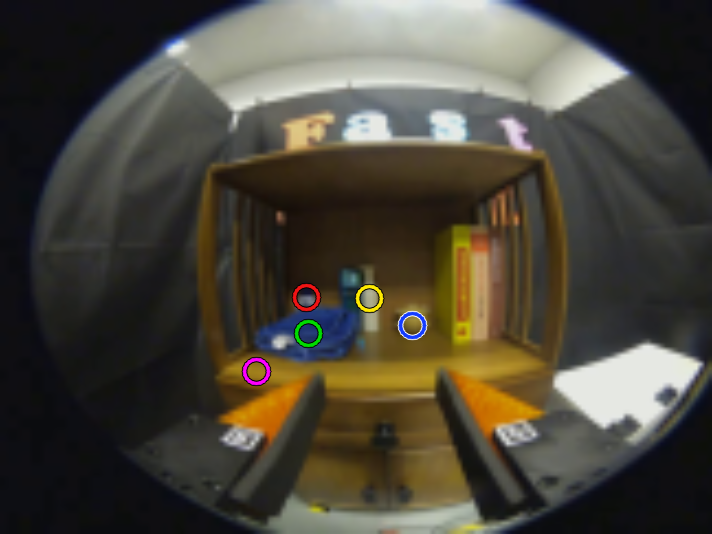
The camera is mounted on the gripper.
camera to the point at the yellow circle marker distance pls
597 mm.
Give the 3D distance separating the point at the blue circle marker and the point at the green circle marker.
258 mm.
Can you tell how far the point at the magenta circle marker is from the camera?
345 mm.
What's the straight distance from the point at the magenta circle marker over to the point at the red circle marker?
301 mm.
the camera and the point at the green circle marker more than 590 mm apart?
No.
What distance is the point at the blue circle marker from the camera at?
549 mm.
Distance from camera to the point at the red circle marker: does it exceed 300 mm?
Yes.
